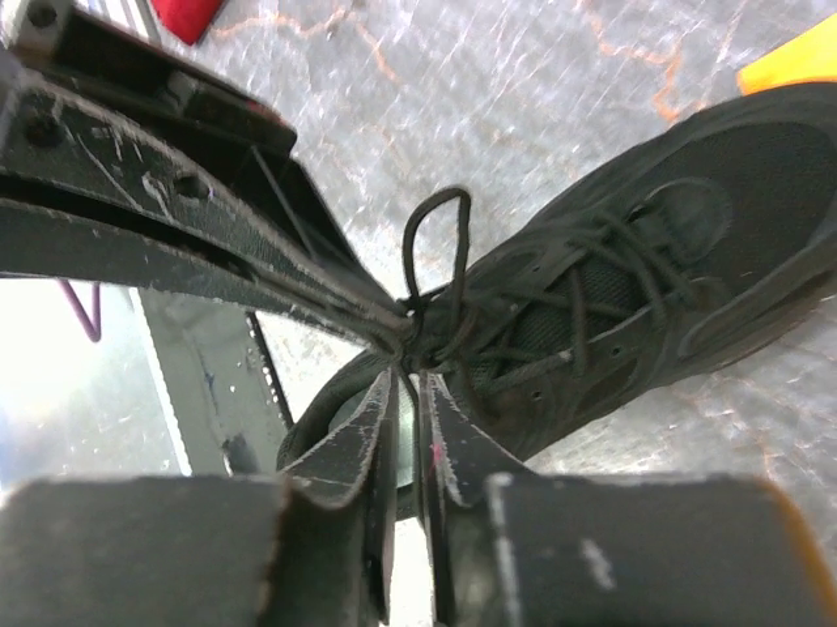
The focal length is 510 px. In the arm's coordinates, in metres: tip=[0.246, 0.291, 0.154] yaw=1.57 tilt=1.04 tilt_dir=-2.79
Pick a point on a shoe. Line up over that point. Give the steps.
Shoe: pixel (687, 251)
Going straight down, the gripper lands at: (547, 372)
Error right in the picture ≈ 0.071 m
Error up in the picture ≈ 0.044 m
Picture right, in the arm's axes = (cos(yaw), sin(yaw)) = (cos(1.57), sin(1.57)) = (0.001, 1.000)
Picture up, in the arm's axes = (-sin(yaw), cos(yaw)) = (-1.000, 0.001)
Move = error right × picture right + error up × picture up = 0.071 × (0.001, 1.000) + 0.044 × (-1.000, 0.001) = (-0.044, 0.071) m
Target = tip + move = (0.246, 0.291) + (-0.044, 0.071) = (0.202, 0.362) m
Length of the move = √((-0.044)² + 0.071²) = 0.084 m
Lined up already (within 0.02 m)? 0.084 ≥ 0.02, so no
